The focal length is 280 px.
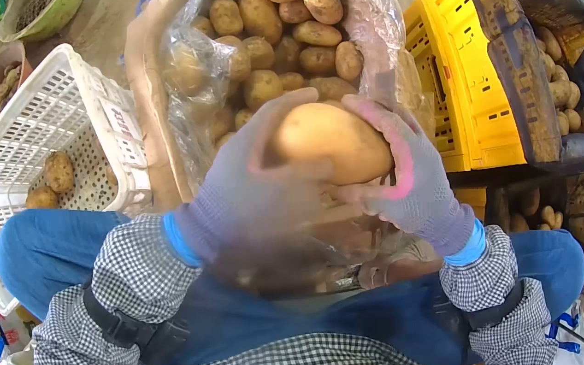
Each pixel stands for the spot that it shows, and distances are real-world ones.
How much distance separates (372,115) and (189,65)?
33.3cm

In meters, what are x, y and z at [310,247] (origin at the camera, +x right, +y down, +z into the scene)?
(0.027, 0.091, 0.391)

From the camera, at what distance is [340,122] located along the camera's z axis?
222 millimetres

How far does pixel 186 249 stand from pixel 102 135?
28.2 cm

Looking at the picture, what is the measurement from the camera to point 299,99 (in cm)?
23.3

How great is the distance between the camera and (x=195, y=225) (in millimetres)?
214

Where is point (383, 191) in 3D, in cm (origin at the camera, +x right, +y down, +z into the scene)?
(7.9, 0.7, 23.6)

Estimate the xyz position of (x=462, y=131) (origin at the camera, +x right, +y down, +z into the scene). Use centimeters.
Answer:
(33.6, -10.4, 48.0)

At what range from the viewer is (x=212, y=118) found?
0.454 m

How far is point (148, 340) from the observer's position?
0.228 m

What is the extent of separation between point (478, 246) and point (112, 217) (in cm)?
40.9

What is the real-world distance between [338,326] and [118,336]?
0.293 meters

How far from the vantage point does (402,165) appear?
228 mm

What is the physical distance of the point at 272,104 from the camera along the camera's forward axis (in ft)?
0.749

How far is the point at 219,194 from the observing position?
8.56 inches

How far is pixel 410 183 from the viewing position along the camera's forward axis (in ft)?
0.749
